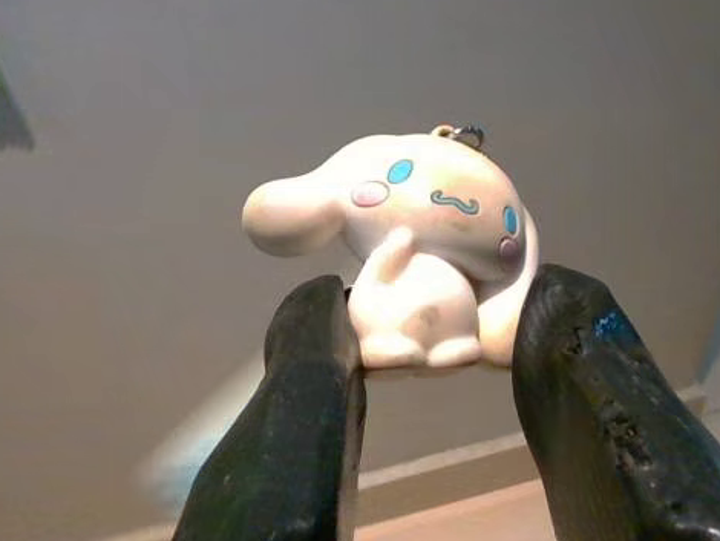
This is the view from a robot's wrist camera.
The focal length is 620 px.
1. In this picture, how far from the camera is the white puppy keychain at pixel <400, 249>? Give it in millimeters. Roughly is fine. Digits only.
93
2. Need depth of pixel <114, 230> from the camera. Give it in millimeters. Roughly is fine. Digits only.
515
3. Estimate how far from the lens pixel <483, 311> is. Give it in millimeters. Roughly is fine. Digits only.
95
